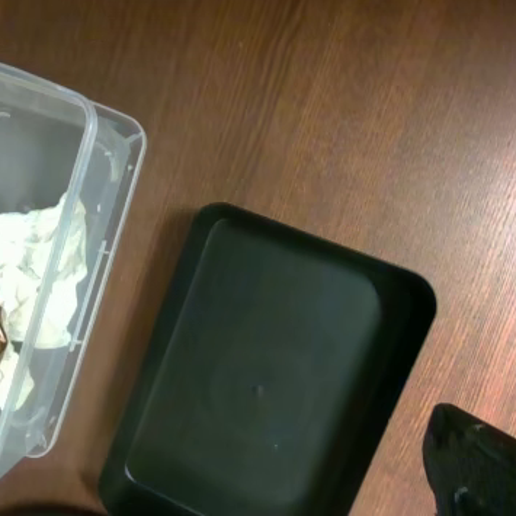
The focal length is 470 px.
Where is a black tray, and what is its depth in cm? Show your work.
Pixel: (292, 324)
Opposite edges: (148, 351), (380, 437)
Size in pixels = √((380 − 148)² + (437 − 351)²) = 247 px
True size ≈ 19.9 cm
Distance from the camera = focal length × true size ÷ size in pixels = 470 × 19.9 ÷ 247 = 37.9 cm
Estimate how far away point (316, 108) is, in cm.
37.9
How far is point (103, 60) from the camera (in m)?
0.417
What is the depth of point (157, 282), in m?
0.412
